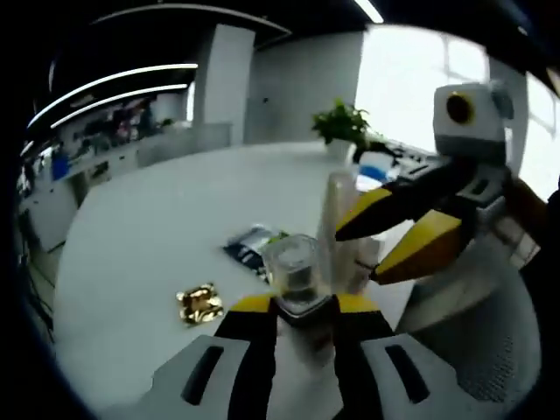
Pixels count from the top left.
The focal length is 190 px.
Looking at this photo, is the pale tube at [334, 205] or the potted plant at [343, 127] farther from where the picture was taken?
The potted plant is the farther one.
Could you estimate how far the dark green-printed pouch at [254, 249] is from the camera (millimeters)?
About 321 millimeters from the camera.
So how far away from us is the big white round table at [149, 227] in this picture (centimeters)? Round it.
33 centimeters, roughly.
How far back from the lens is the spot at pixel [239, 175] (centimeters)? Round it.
Around 66 centimeters.
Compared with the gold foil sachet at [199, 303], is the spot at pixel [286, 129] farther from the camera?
Yes.
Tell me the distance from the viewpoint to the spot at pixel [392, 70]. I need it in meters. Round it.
It's 1.51 meters away.
